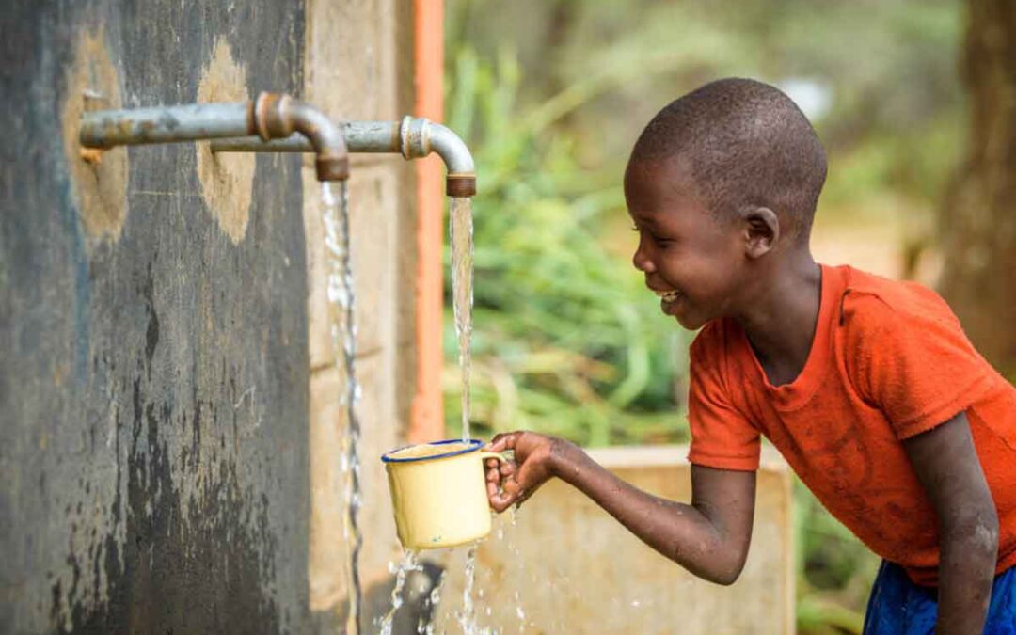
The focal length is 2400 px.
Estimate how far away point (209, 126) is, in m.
1.613
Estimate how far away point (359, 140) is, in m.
1.775
